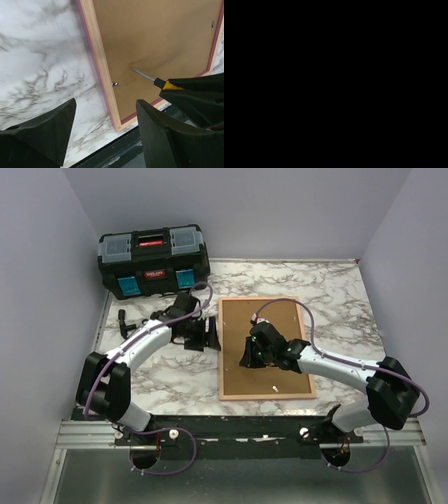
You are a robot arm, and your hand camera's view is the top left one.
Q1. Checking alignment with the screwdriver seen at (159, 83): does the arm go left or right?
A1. right

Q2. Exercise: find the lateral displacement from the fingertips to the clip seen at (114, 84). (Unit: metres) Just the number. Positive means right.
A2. 0.009

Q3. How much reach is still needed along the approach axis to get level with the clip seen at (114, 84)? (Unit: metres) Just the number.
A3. 0.081

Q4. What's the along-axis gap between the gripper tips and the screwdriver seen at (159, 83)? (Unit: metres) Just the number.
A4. 0.062

